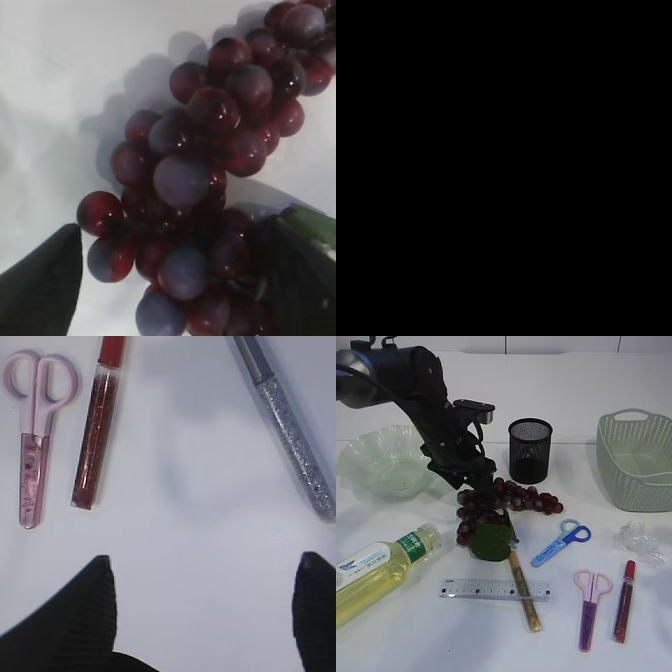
> Where along the depth axis is the pink scissors located at (35, 434), counting from the camera? (in cm) Round it. Leave out the unit.
29
> which is nearer, the spot at pixel (63, 669) or the spot at pixel (139, 640)
spot at pixel (63, 669)
> Compare the spot at pixel (334, 458) with the spot at pixel (107, 521): which one is closer to the camera?
spot at pixel (334, 458)
> Report the point-to-point distance between the pink scissors located at (35, 434) and the spot at pixel (334, 458). (in cm) Round it. Leave out the unit.
20
